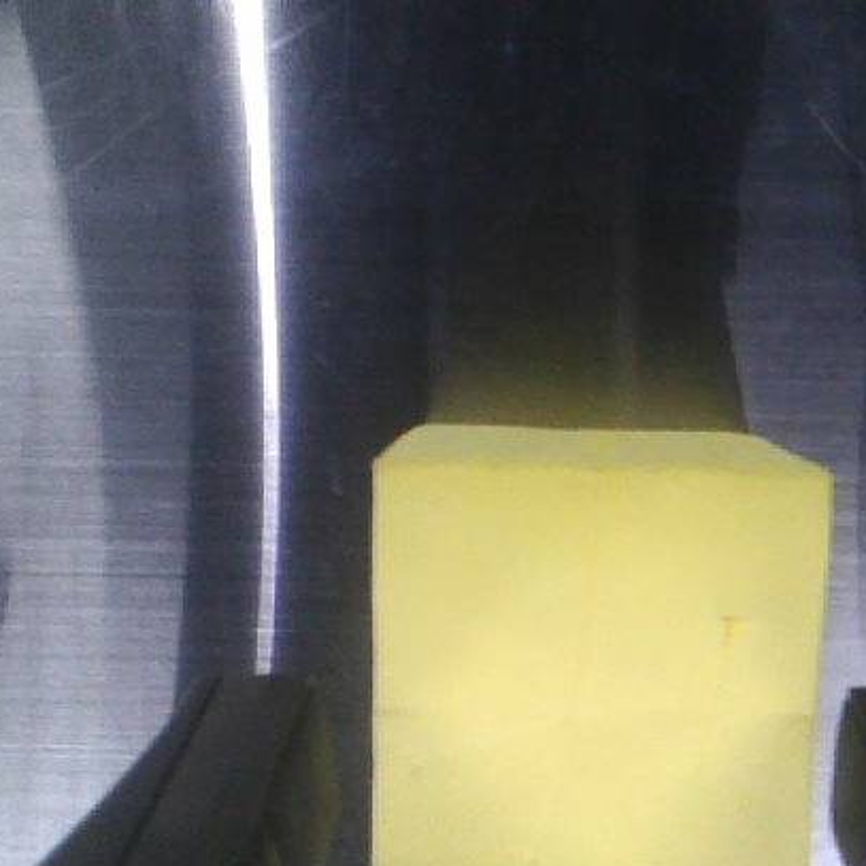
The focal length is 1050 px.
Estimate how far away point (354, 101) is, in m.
0.191
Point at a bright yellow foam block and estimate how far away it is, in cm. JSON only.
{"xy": [598, 601], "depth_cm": 14.1}
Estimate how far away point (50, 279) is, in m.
0.196
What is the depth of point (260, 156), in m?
0.192
